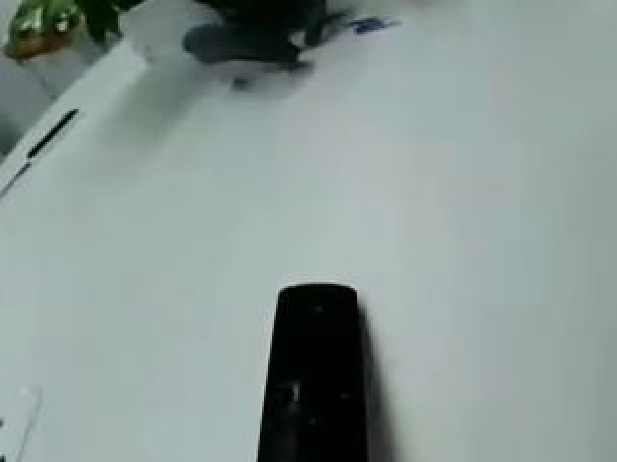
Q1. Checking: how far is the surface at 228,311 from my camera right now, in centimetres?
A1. Around 23.7 centimetres

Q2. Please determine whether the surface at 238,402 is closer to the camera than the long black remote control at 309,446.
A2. No

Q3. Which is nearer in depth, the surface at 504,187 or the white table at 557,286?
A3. The white table at 557,286

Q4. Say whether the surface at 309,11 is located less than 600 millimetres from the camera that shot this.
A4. Yes

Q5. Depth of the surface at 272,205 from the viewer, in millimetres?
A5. Around 285 millimetres

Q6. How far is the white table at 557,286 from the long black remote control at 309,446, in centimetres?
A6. Around 14.0 centimetres

